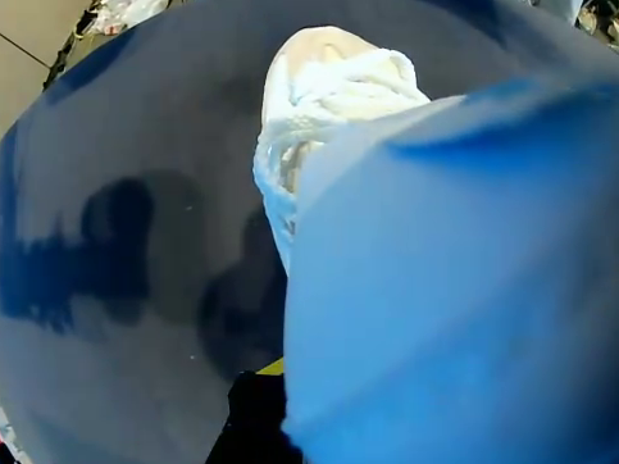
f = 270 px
From where this photo was taken, how far away is the spot at (463, 55)? In this image, the depth of the spot at (463, 55) is roughly 17.4 centimetres.
Using depth, how far is the spot at (450, 30) from the spot at (269, 285)? Measured point to point, the spot at (450, 30) and the spot at (269, 285) are 27.4 centimetres apart.
Give me the depth of the spot at (359, 33). The depth of the spot at (359, 33) is 18.0 centimetres.
